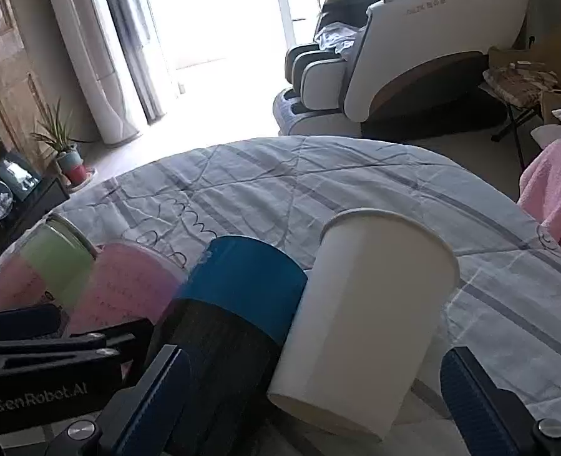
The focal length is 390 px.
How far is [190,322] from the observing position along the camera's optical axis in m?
0.156

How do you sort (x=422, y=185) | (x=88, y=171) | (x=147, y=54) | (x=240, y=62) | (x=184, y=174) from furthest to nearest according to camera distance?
(x=240, y=62) → (x=147, y=54) → (x=88, y=171) → (x=184, y=174) → (x=422, y=185)

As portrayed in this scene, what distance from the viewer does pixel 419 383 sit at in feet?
0.546

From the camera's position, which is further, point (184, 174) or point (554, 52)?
point (554, 52)

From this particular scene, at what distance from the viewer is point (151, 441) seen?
0.268 feet

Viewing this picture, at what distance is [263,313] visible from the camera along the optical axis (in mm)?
165

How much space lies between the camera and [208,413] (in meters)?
0.133

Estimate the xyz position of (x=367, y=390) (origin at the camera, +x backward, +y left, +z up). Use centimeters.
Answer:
(-12.9, -3.1, -5.9)

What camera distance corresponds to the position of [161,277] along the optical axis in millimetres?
206

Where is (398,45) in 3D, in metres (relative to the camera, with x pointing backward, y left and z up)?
(-1.360, -0.452, 0.735)

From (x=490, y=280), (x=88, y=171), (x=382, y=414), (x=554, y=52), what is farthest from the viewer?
(x=88, y=171)

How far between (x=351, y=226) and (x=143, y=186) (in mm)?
272

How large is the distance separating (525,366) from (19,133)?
7.903 ft

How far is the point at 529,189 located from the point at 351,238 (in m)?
0.672

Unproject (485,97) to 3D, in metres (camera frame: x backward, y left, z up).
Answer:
(-1.566, -0.951, 0.635)

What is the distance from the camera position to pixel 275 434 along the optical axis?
0.538ft

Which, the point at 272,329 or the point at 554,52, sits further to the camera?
the point at 554,52

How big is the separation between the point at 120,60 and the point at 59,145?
70.5 centimetres

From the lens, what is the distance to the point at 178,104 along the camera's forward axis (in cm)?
281.5

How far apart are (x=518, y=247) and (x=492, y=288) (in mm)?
45

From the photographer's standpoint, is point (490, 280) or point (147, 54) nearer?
point (490, 280)

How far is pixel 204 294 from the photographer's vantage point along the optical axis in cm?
16.6

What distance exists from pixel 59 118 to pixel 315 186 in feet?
8.098
